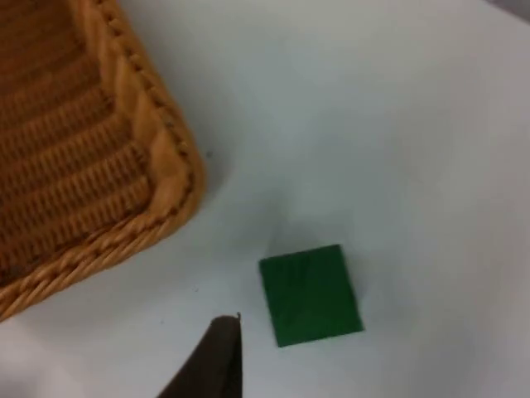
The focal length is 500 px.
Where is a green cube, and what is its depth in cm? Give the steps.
Location: (311, 302)
Edges: (302, 252), (319, 338)
Apparent span = sqrt((319 - 302)^2 + (338 - 252)^2) = 88 px
Physical span ≈ 4.7 cm
Depth = focal length * physical span / apparent span = 500 * 4.7 / 88 = 26.7 cm
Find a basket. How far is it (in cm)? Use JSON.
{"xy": [102, 172], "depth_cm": 33.4}
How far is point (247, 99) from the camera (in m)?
0.356
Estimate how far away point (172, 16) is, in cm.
37.1
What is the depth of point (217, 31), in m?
0.368
